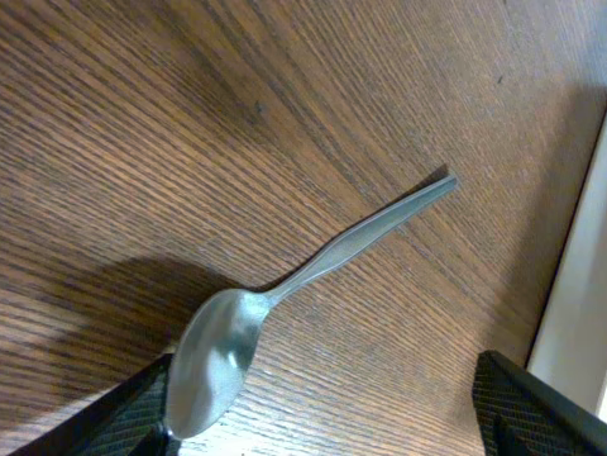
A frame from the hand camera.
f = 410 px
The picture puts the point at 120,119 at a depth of 4 in.
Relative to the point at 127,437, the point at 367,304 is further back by 3 in.
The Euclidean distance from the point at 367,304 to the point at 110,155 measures 4 in.
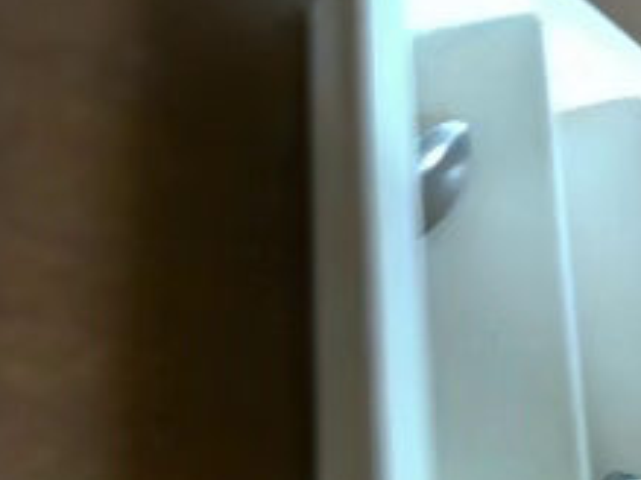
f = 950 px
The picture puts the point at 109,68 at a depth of 10 in.
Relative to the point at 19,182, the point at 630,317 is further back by 5 in.
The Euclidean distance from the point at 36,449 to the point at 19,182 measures 2 in.
